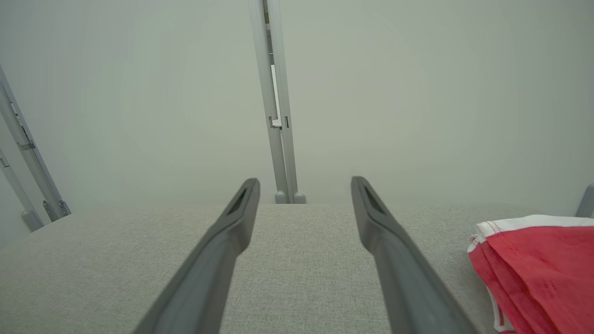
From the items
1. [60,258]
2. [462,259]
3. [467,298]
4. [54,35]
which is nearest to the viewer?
[467,298]

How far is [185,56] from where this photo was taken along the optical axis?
706 mm

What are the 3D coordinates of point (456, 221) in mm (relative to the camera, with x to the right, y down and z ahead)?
(264, 93, 371)

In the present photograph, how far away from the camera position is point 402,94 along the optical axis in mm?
641

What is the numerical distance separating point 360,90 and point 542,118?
51.1 cm

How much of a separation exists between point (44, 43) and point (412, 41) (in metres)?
1.215

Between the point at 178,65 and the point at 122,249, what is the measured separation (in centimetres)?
57.8

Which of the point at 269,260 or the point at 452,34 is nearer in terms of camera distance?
the point at 269,260

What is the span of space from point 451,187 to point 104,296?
86.0 centimetres

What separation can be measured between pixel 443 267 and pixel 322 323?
170mm

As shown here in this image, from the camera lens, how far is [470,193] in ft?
2.333

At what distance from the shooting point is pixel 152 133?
81.9 cm

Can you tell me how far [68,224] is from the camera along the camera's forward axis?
1.628 ft

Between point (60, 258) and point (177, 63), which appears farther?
point (177, 63)

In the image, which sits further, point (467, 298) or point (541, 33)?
point (541, 33)

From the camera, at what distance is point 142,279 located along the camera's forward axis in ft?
1.003

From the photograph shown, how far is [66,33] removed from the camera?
2.395 feet

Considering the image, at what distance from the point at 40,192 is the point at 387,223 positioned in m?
1.455

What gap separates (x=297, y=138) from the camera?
0.735 m

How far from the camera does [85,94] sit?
80.3 cm

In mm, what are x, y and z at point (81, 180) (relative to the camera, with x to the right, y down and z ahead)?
(-921, 66, 951)

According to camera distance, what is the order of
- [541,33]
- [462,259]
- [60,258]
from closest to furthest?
[462,259], [60,258], [541,33]

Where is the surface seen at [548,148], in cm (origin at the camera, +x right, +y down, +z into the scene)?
(73.1, -4.8, 62.9)
